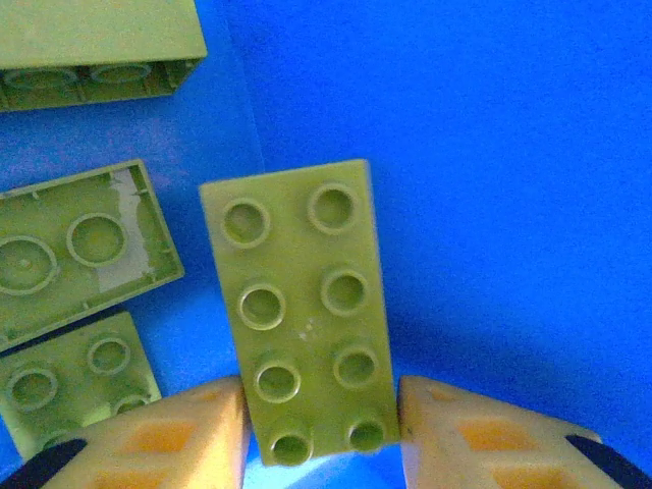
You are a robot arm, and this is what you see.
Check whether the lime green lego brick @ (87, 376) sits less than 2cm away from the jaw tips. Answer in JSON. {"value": false}
